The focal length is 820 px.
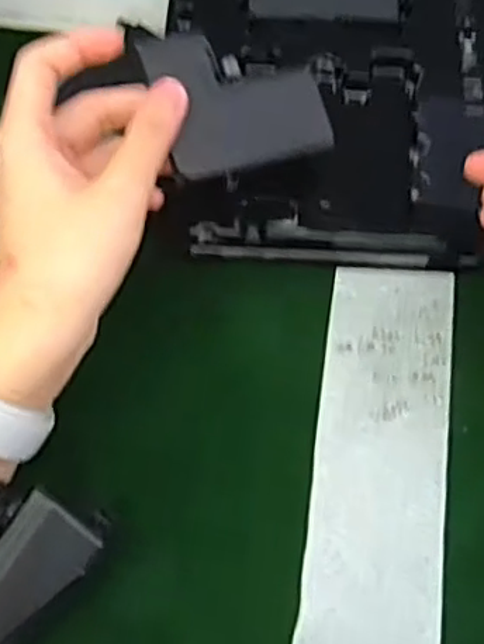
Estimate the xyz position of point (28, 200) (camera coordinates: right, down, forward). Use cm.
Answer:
(-8.0, -4.5, 30.1)

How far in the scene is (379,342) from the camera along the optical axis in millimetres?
365

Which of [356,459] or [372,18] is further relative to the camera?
[372,18]

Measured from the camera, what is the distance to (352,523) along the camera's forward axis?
342mm

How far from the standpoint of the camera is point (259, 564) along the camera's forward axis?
0.337 meters

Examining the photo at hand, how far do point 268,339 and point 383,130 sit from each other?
0.419ft

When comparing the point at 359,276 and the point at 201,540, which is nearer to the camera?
the point at 201,540

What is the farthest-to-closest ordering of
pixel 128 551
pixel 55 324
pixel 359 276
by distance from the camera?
pixel 359 276 > pixel 128 551 > pixel 55 324

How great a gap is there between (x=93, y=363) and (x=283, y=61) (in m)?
0.174

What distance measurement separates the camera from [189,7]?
1.348ft

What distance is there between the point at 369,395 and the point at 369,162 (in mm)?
123

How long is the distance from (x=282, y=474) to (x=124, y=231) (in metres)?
0.117

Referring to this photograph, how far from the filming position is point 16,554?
29.9 centimetres

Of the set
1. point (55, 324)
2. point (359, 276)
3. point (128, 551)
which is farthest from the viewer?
point (359, 276)

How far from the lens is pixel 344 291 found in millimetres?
373

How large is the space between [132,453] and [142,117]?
0.134 metres

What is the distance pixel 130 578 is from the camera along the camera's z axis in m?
0.332

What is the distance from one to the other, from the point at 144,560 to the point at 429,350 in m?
0.144

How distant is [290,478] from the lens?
34.7 cm

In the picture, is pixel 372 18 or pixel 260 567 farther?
pixel 372 18

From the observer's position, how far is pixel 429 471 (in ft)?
1.142

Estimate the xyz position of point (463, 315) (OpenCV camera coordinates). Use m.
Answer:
(0.096, -0.005, 0.369)

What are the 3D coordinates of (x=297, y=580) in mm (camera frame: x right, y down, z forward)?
(20, 94, 336)
